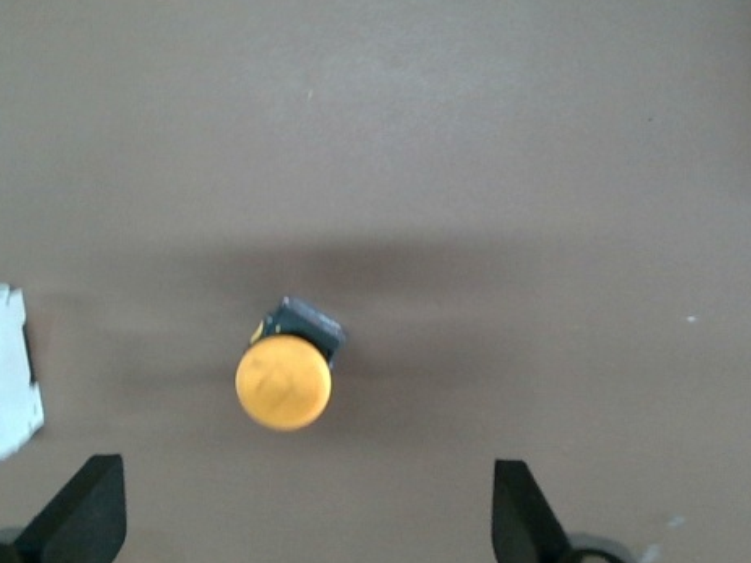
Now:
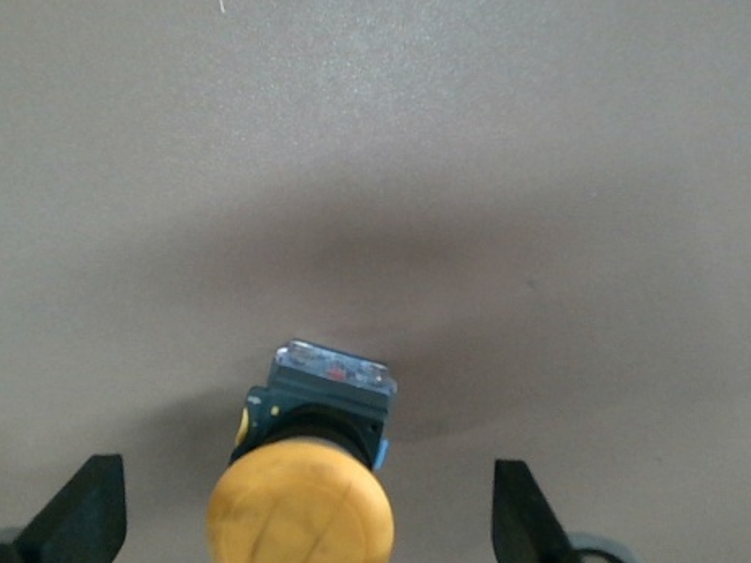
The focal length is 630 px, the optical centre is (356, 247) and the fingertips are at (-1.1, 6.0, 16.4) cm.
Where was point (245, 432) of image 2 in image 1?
[260, 333]
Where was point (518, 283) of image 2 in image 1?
[431, 301]
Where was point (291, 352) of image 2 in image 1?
[291, 302]
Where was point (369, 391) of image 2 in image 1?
[330, 335]
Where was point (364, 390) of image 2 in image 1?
[327, 334]
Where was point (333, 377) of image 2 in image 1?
[312, 322]
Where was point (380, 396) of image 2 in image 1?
[335, 340]
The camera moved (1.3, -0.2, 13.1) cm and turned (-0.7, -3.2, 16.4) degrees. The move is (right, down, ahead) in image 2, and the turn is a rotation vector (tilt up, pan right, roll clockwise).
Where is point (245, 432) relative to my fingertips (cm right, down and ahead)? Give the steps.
In image 1: (260, 333)
Lens distortion: small
Corrected for the turn = (260, 333) rotated by (0.7, 3.2, -16.4) degrees = (322, 343)
Shift in y = 343 - 432 = -89 px
Pixels from centre = 343 - 247 = 96 px
Depth = (focal length * move down - pixels from centre * move ahead) / shift = (630 * (-0.2) - 96 * 13.1) / (-89) = (-126 - 1257.6) / (-89) = -1383.6 / (-89) = 15.5 cm
Right of the camera = (x - centre x) * depth / focal length = (245 - 356) * 15.5 / 630 = -2.7 cm
Down from the camera = (y - centre y) * depth / focal length = (432 - 247) * 15.5 / 630 = 4.6 cm
Offset = (right, down, depth) - fingertips = (-2.7, 4.6, 15.5) - (-1.1, 6.0, 16.4) = (-1.6, -1.4, -0.9) cm
Is that point where the fingertips would close? maybe
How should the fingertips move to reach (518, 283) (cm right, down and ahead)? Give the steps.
In image 1: (431, 301)
Lens distortion: small
Corrected for the turn = (431, 301) rotated by (0.7, 3.2, -16.4) degrees = (478, 265)
Shift in x = 478 - 518 = -40 px
Pixels from centre = 478 - 356 = 122 px
Depth = (focal length * move right - pixels from centre * move ahead) / shift = (630 * 1.3 - 122 * 13.1) / (-40) = (819 - 1598.2) / (-40) = -779.2 / (-40) = 19.5 cm
Right of the camera = (x - centre x) * depth / focal length = (518 - 356) * 19.5 / 630 = 5.0 cm
Down from the camera = (y - centre y) * depth / focal length = (283 - 247) * 19.5 / 630 = 1.1 cm
Offset = (right, down, depth) - fingertips = (5.0, 1.1, 19.5) - (-1.1, 6.0, 16.4) = (6.1, -4.9, 3.1) cm
Is that point where the fingertips would close? no
